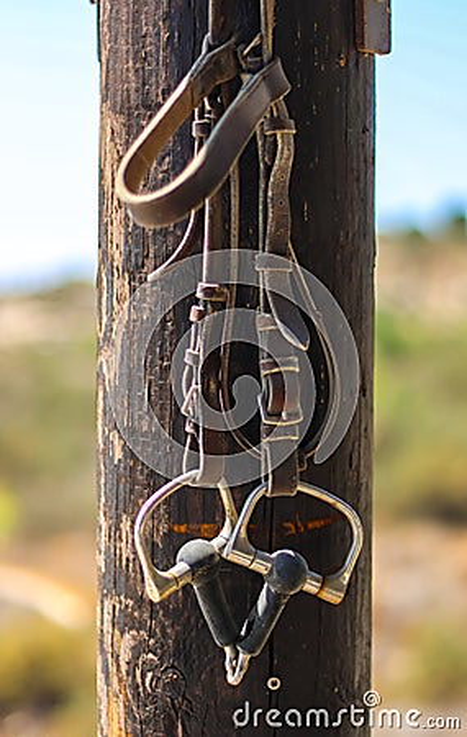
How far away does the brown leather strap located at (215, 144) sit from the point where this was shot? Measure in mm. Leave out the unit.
1074
